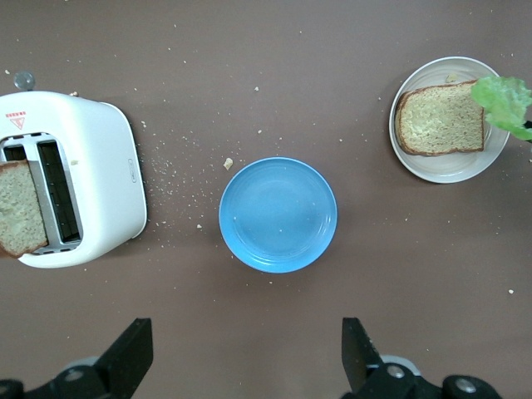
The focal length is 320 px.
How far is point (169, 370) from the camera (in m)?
0.615
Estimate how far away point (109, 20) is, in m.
0.511
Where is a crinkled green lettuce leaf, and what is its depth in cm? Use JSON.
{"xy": [503, 99], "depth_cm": 41.9}
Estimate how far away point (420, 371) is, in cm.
61.1
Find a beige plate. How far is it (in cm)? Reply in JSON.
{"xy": [453, 168], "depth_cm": 53.5}
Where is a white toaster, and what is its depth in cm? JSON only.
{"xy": [92, 166], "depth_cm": 40.2}
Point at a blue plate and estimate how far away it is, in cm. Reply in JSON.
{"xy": [277, 213], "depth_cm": 55.7}
